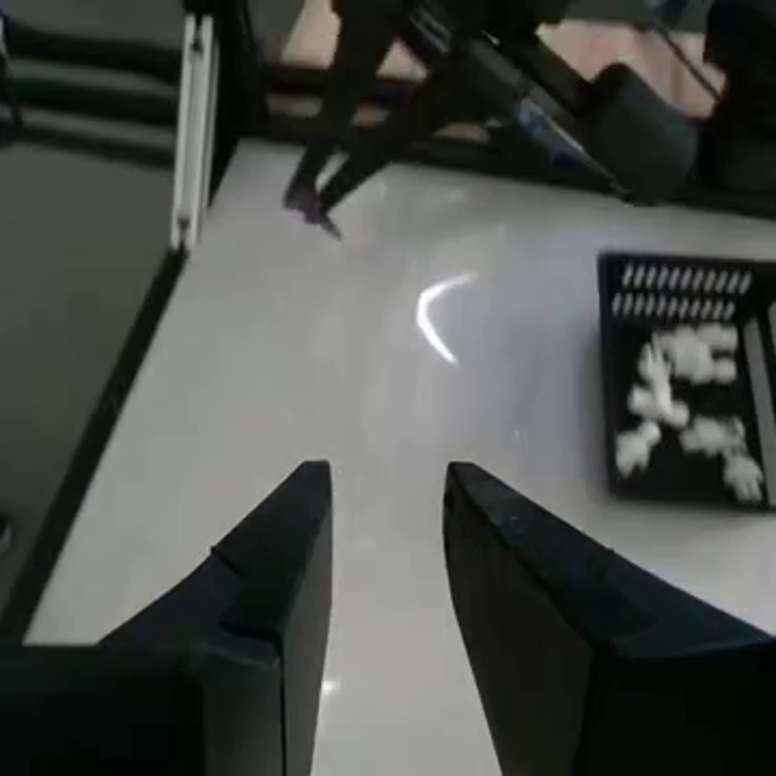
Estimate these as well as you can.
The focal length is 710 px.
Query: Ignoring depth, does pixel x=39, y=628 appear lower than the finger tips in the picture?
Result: Yes.
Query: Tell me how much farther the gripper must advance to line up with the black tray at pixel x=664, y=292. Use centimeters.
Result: 33.3 centimeters.
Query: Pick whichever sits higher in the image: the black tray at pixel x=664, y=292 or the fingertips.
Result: The black tray at pixel x=664, y=292.
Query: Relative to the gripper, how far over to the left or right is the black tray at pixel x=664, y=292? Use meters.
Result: Right 0.194 meters.
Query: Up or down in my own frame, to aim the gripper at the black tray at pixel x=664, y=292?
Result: Down.
